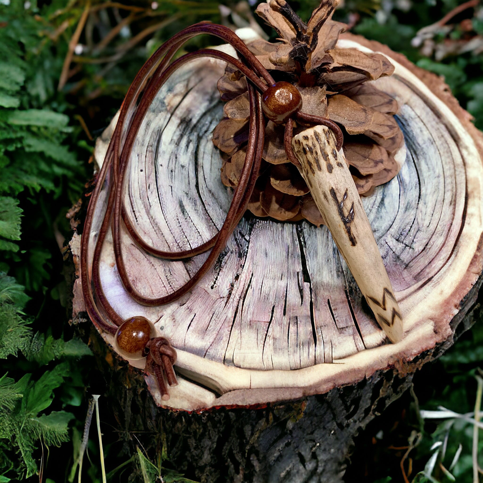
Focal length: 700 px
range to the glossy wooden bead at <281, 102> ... 203 mm.
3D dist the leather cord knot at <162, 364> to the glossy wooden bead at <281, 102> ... 83 mm.
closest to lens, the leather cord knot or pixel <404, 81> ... The leather cord knot.
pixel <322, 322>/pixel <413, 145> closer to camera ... Pixel <322, 322>.
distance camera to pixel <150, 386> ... 210 mm.
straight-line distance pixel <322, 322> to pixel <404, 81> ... 110 mm.
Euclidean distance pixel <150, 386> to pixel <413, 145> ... 130 mm.
